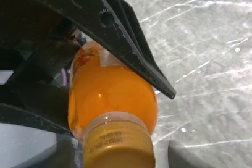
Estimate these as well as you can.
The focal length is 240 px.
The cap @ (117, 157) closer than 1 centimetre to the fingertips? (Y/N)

N

